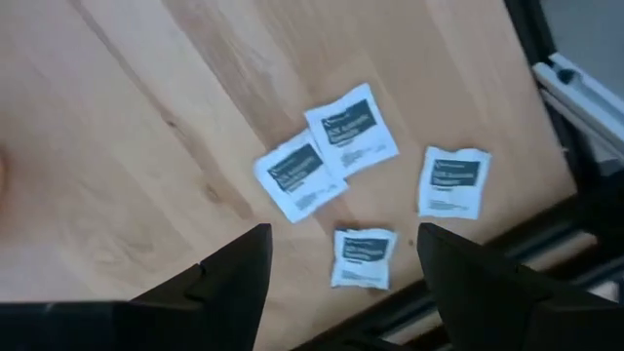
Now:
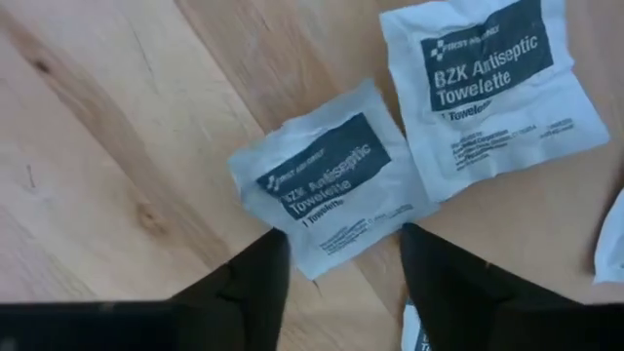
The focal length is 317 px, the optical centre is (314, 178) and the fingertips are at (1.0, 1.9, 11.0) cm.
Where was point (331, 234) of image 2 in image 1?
[300, 199]
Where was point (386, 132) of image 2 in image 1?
[317, 151]
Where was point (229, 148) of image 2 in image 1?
[253, 157]
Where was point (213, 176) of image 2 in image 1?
[245, 171]
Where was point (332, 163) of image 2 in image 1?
[298, 163]
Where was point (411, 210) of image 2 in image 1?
[336, 188]
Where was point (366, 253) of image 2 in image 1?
[316, 209]
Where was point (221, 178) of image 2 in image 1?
[249, 171]
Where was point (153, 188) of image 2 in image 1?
[216, 178]
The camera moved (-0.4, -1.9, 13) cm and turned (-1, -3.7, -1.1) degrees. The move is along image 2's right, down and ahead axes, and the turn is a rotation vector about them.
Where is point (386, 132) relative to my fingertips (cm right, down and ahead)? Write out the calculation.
Match in image 1: (317, 151)
Lens distortion: small
Without the rotation = (317, 151) rotated by (1, 3.7, 1.1) degrees = (338, 146)
Parallax in x = 338 - 386 = -48 px
Pixels from centre = 338 - 314 = 24 px
Depth = (focal length * move right - pixels from centre * move ahead) / parallax = (317 * (-0.4) - 24 * 13) / (-48) = (-126.8 - 312) / (-48) = -438.8 / (-48) = 9.1 cm
Right of the camera = (x - centre x) * depth / focal length = (386 - 314) * 9.1 / 317 = 2.1 cm
Down from the camera = (y - centre y) * depth / focal length = (132 - 178) * 9.1 / 317 = -1.3 cm
From the fingertips = (right, down, depth) - fingertips = (2.1, -1.3, 9.1) - (1.0, 1.9, 11.0) = (1.1, -3.2, -1.9) cm
Would closing now pinch that exact spot? no
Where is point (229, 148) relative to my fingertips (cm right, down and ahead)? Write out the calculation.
Match in image 1: (253, 157)
Lens distortion: small
Without the rotation = (253, 157) rotated by (1, 3.7, 1.1) degrees = (274, 151)
Parallax in x = 274 - 229 = 45 px
Pixels from centre = 274 - 314 = -40 px
Depth = (focal length * move right - pixels from centre * move ahead) / parallax = (317 * (-0.4) - (-40) * 13) / 45 = (-126.8 - (-520)) / 45 = 393.2 / 45 = 8.7 cm
Right of the camera = (x - centre x) * depth / focal length = (229 - 314) * 8.7 / 317 = -2.3 cm
Down from the camera = (y - centre y) * depth / focal length = (148 - 178) * 8.7 / 317 = -0.8 cm
From the fingertips = (right, down, depth) - fingertips = (-2.3, -0.8, 8.7) - (1.0, 1.9, 11.0) = (-3.3, -2.7, -2.3) cm
Would closing now pinch that exact spot? no
